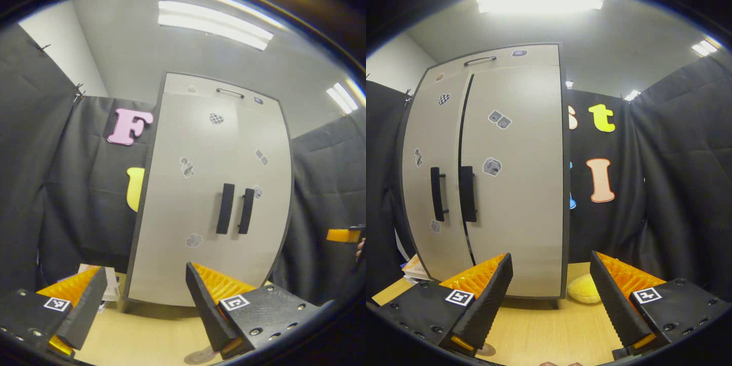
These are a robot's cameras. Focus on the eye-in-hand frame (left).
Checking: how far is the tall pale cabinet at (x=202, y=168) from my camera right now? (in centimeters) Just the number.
51.2
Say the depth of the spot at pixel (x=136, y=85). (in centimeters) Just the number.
218.6
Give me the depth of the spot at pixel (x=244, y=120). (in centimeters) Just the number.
57.5
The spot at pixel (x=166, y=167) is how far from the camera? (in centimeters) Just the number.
50.5
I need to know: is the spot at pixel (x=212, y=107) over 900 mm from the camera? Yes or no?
No
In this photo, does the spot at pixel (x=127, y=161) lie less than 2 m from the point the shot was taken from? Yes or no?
Yes
